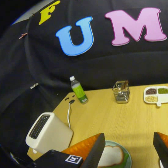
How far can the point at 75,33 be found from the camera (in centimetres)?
67.4

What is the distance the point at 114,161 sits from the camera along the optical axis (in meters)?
0.221

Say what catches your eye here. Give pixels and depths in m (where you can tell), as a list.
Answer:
- white toaster (49, 132): 0.333 m
- pale green plate (127, 164): 0.196 m
- wire holder (121, 92)
- green bottle (79, 90): 0.665 m

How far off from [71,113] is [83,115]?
4.40 inches

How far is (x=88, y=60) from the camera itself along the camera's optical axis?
74.5cm

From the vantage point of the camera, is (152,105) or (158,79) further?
(158,79)

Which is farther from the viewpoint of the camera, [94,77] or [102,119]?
[94,77]

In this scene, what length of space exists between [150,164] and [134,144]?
0.111 m

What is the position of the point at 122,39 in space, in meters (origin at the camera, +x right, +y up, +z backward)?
(0.208, 0.336, -0.547)

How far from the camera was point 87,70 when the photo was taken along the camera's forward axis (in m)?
0.796

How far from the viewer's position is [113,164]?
0.698 feet

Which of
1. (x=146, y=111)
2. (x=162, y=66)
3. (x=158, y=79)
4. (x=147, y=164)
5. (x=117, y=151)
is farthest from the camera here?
(x=158, y=79)

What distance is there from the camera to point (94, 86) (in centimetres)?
84.3

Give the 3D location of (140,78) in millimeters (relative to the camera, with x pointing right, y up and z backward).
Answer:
(388, 54, -619)

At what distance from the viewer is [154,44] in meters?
0.461

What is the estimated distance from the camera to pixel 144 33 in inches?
18.07

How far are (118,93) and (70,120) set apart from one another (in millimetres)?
355

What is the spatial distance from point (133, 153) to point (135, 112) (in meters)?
0.237
